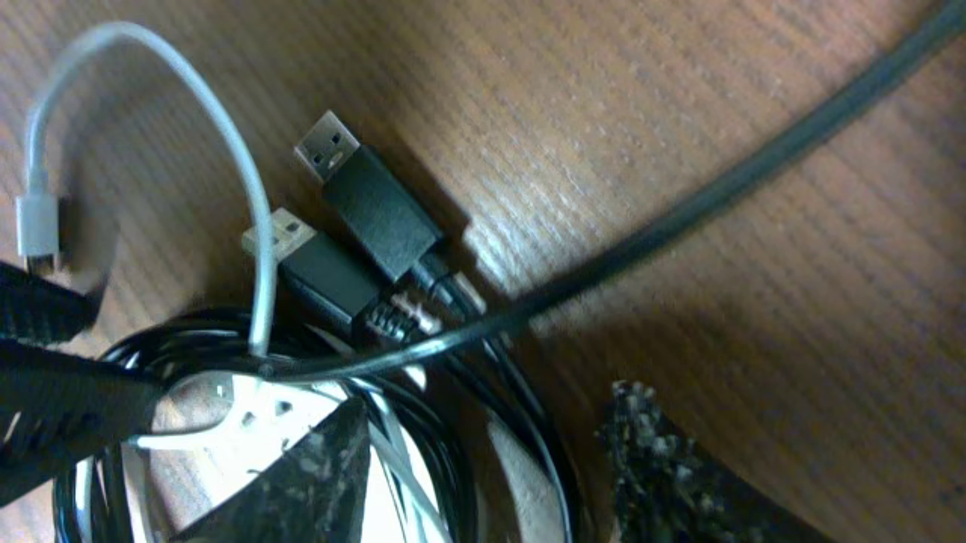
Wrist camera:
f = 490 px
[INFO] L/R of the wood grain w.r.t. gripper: right
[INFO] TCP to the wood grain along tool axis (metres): 0.028
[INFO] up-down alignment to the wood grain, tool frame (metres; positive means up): +0.059
